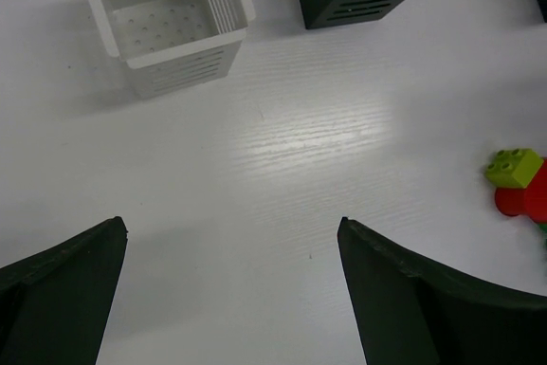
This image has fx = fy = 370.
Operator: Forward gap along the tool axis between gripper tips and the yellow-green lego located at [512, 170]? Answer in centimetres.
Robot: 13.7 centimetres
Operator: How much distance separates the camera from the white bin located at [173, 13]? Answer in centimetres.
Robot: 30.2 centimetres
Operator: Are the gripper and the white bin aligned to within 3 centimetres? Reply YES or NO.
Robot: NO
